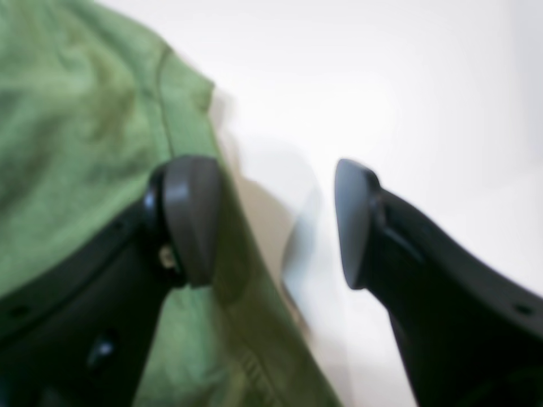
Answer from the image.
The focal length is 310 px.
1. I want to know how far the point at (228, 110) is from the camera. Give it in millimetres.
135
2. I want to know how far the point at (118, 182) is from the camera. Give it in millimetres.
128
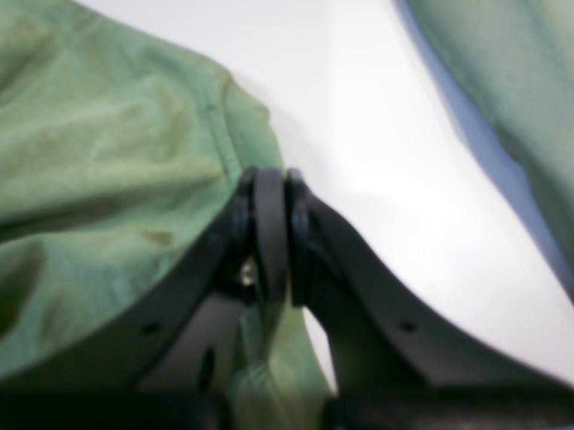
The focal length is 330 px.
3. I want to know how far the point at (324, 93) is from the camera. Give it in millimetres.
163
4. I want to know how far the point at (223, 107) is from the camera. Give it in millimetres.
141
